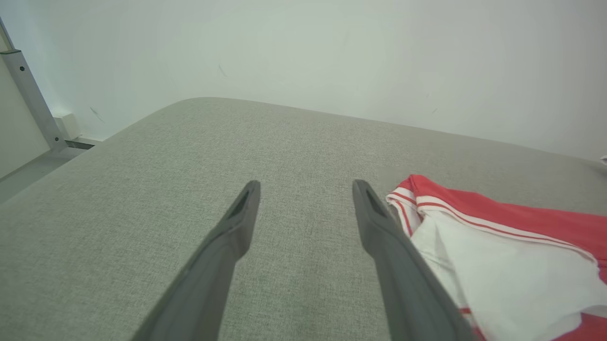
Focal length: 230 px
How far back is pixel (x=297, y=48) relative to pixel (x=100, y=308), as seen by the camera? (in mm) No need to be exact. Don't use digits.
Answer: Four hundred sixteen millimetres.
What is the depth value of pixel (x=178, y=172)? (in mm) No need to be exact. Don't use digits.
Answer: Two hundred sixty-five millimetres.
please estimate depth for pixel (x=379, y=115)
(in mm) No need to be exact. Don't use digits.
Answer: Six hundred forty-one millimetres.
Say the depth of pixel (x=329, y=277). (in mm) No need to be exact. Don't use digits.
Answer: One hundred eighty-seven millimetres.
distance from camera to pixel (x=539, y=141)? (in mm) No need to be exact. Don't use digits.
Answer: Six hundred twenty-four millimetres.
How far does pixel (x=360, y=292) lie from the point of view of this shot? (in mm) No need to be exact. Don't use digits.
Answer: One hundred eighty-one millimetres.
